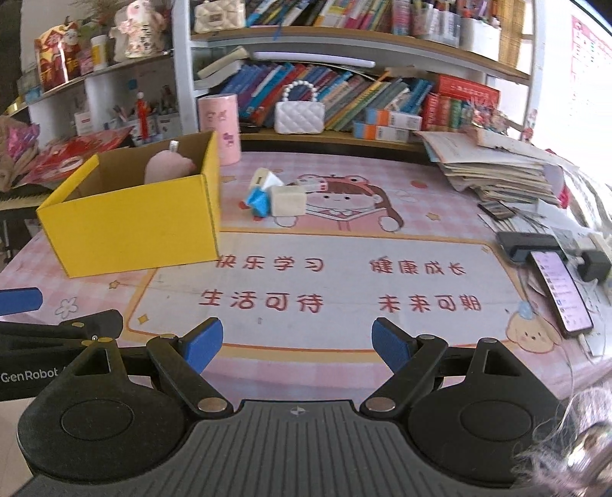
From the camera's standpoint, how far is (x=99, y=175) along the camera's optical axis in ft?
1.390

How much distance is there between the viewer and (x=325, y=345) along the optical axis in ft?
0.856

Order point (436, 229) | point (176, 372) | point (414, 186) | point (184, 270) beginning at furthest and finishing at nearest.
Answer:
point (414, 186)
point (436, 229)
point (184, 270)
point (176, 372)

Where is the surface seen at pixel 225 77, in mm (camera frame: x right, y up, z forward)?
(-181, 457, 623)

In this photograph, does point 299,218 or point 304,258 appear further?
point 299,218

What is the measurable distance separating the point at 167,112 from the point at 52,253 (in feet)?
2.114

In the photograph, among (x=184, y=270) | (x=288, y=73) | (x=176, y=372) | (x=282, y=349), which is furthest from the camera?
(x=288, y=73)

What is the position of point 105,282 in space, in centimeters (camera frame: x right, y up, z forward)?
(-25.2, -3.7, 31.8)

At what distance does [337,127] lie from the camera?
0.711m

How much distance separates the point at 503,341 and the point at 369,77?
668mm

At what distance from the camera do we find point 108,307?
0.936 ft

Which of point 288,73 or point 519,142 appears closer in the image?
point 519,142

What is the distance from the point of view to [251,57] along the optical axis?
0.648m

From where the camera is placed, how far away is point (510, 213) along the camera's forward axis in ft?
1.506

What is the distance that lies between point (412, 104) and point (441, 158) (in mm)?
283

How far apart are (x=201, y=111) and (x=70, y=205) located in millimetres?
391

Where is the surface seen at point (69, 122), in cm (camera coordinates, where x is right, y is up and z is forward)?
(-103.6, 60.4, 88.8)

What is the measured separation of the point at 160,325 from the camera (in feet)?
0.896

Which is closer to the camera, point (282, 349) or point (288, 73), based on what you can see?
point (282, 349)

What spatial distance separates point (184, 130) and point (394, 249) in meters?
0.623

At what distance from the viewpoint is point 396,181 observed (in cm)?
56.4

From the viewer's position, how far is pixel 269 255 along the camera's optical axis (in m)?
0.368

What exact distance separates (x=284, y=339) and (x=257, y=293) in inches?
2.68
